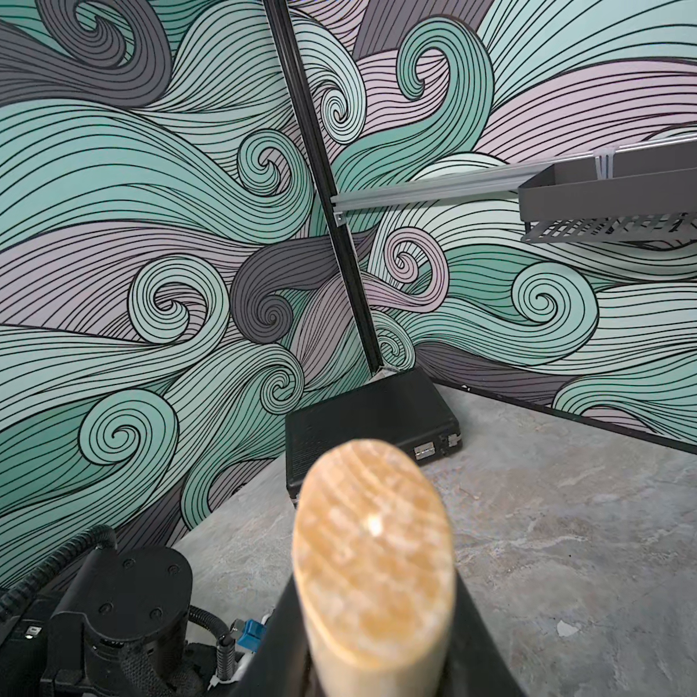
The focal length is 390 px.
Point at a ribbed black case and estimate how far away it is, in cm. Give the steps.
Location: (395, 410)
Opposite edges: (286, 458), (447, 406)
Span in the image = √((447 - 286)² + (458 - 406)²) = 169 px
True span ≈ 29.6 cm
Depth = focal length · true span / span in the image = 390 · 29.6 / 169 = 68.3 cm
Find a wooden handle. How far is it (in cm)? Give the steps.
Location: (372, 531)
Opposite edges: (293, 568), (453, 568)
Span in the image = 453 - 293 = 160 px
True span ≈ 2.7 cm
Depth = focal length · true span / span in the image = 390 · 2.7 / 160 = 6.6 cm
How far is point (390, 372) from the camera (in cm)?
101.0
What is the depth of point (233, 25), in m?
0.690
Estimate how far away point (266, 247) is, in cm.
79.1
